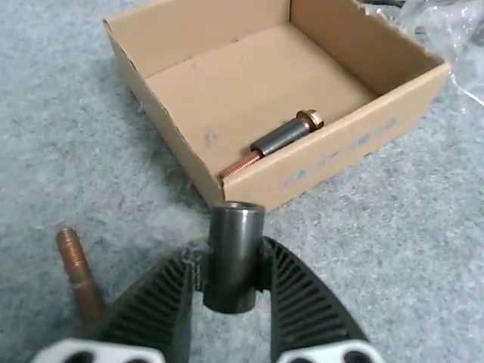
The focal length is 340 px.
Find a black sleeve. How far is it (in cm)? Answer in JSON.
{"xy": [232, 246], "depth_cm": 11.9}
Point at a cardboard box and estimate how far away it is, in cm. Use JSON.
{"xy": [174, 53], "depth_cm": 25.7}
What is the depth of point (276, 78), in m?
0.259
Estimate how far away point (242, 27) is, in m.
0.276
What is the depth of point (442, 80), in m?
0.201
